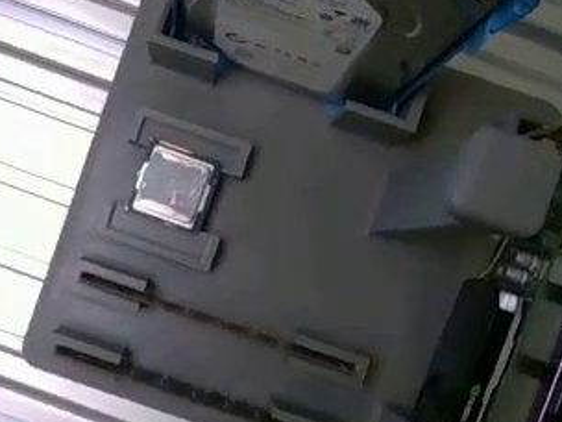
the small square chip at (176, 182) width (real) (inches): 1.4
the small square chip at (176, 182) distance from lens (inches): 13.6
